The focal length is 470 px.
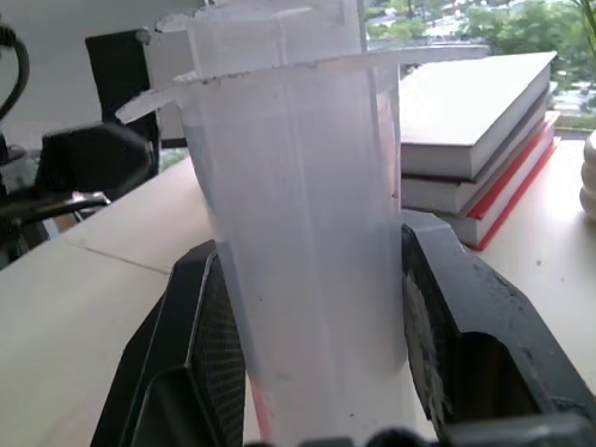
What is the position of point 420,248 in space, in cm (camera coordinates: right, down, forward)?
(2.0, 0.4, 7.8)

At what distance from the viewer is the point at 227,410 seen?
0.07 metres

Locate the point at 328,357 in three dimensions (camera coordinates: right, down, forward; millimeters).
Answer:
(5, 24, 86)

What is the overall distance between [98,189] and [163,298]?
0.13m

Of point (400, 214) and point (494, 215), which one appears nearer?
point (400, 214)

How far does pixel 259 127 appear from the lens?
7.1cm

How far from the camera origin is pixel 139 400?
60mm

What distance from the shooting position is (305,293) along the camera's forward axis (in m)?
0.08

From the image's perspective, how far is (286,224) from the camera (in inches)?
2.99

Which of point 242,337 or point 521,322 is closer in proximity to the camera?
point 521,322

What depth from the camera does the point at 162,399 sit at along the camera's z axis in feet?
0.20

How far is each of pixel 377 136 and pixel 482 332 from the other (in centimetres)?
3.3

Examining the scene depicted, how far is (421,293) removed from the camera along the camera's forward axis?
7.7cm

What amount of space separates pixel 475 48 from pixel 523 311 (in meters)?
0.04

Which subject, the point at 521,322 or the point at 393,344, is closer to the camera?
the point at 521,322

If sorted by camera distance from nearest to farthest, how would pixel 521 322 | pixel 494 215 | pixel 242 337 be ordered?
1. pixel 521 322
2. pixel 242 337
3. pixel 494 215

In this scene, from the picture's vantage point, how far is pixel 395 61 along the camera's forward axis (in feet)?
0.24

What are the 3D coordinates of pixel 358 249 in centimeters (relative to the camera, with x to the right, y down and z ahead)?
(1.0, 0.4, 7.9)

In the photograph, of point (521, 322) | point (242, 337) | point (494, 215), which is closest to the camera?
point (521, 322)

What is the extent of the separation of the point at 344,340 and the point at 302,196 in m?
0.03

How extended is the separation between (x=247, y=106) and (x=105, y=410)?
4.7 cm

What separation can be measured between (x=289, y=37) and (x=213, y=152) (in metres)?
0.02

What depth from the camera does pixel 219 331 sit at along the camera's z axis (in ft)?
0.26
